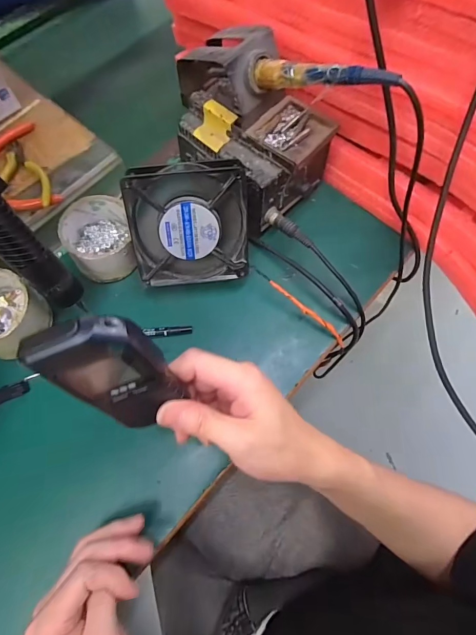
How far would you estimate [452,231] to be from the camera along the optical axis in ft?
1.376

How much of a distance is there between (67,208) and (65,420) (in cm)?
30.3

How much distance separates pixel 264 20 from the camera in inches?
15.94

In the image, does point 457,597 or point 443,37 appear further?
point 457,597

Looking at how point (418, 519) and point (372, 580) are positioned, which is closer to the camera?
point (418, 519)

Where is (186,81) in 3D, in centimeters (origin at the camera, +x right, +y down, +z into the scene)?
(-5.6, -25.5, 39.1)

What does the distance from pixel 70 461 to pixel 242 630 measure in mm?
308

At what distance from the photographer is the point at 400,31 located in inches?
12.85

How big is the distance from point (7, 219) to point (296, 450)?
0.293 meters

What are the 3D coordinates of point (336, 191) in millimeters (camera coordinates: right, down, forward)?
(125, -162, 474)

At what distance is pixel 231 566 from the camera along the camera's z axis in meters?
0.466

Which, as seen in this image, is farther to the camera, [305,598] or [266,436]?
[305,598]

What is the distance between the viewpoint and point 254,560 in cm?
45.6

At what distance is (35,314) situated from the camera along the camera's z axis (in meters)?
0.386

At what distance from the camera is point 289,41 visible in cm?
39.9

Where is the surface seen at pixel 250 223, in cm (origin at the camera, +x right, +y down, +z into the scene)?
(1.5, -11.5, 44.6)

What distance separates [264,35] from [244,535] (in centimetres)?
55.0

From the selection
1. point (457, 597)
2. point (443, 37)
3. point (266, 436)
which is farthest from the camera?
point (457, 597)

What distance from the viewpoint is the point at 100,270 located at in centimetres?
40.6

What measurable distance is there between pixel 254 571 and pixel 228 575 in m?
0.043

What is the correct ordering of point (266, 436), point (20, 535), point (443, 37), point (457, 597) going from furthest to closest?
point (20, 535) → point (457, 597) → point (443, 37) → point (266, 436)

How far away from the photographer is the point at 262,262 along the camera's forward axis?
44.6 centimetres

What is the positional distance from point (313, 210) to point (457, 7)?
0.224 m
